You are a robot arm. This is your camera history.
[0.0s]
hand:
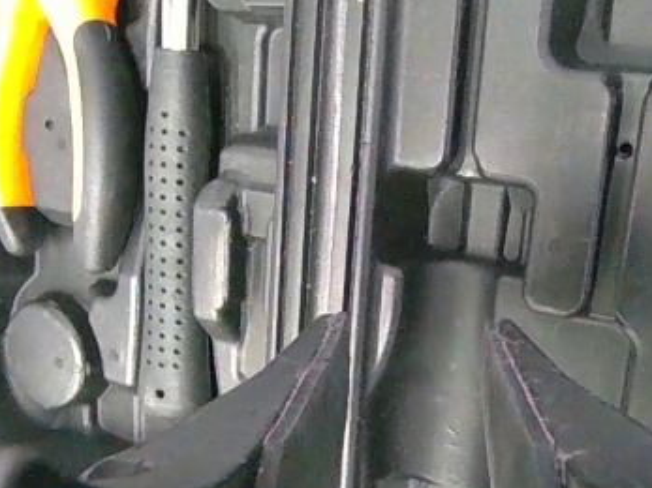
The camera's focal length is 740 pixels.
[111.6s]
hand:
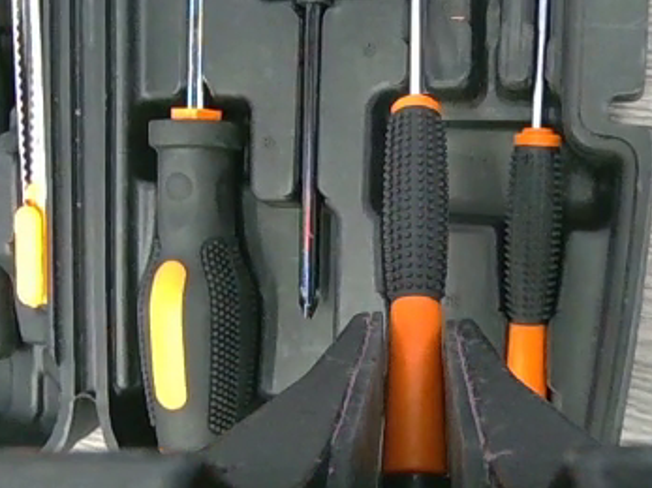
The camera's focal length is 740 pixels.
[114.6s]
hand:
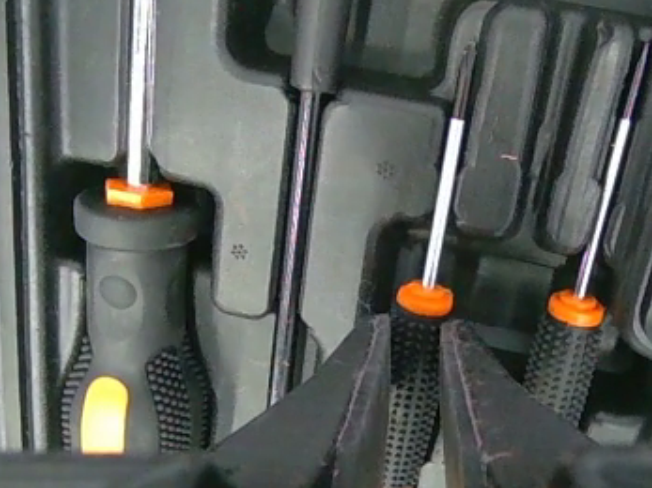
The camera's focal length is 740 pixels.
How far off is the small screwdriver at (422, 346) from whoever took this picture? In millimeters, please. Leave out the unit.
146
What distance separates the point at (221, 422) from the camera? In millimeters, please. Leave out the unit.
184
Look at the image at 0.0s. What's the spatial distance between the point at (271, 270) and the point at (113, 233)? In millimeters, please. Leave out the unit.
60
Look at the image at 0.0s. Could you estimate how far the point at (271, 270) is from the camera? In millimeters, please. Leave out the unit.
183
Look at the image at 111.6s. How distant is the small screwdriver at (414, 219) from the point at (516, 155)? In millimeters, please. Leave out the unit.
42
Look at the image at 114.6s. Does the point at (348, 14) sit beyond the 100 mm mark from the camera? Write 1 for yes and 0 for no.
1
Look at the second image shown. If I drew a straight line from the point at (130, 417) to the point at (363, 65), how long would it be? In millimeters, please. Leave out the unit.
119
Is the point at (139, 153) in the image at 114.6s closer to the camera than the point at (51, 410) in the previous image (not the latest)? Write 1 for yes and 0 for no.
1
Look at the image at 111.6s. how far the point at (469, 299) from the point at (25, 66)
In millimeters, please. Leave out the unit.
148
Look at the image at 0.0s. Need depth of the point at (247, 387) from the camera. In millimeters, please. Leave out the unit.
106
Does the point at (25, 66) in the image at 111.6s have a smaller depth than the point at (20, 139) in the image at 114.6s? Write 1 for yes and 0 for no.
0
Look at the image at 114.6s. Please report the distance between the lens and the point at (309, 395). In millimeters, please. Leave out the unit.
101
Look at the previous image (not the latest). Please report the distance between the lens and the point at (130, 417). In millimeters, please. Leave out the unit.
217
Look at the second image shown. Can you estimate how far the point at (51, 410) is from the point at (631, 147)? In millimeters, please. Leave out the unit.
205
